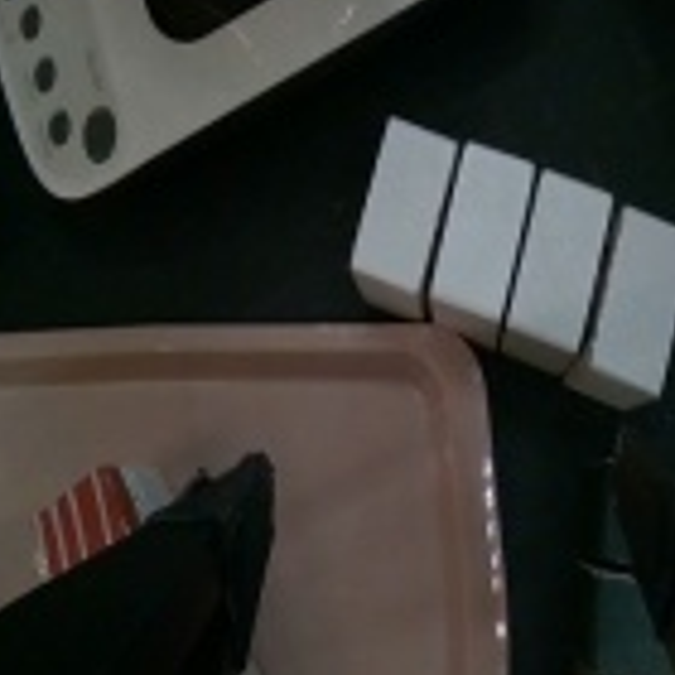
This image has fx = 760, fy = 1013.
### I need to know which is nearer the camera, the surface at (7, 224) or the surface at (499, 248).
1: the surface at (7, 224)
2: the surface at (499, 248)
2

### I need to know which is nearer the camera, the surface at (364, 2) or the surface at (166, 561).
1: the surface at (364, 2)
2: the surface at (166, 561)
2

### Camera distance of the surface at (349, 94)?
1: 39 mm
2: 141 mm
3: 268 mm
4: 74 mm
3

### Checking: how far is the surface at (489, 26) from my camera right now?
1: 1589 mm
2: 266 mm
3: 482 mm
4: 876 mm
2

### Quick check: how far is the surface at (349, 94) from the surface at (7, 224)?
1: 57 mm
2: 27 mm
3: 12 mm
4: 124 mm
4

